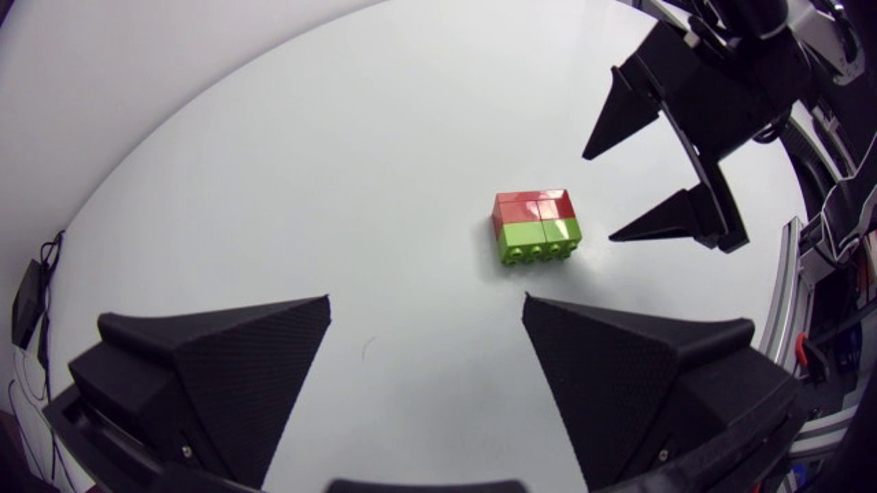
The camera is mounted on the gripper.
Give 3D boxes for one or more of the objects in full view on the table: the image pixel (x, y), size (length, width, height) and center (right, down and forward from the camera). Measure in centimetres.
1. red and green toy brick: [543, 225], [6.8, 5.2, 3.1], [7.8, -1.2, 24.8] cm

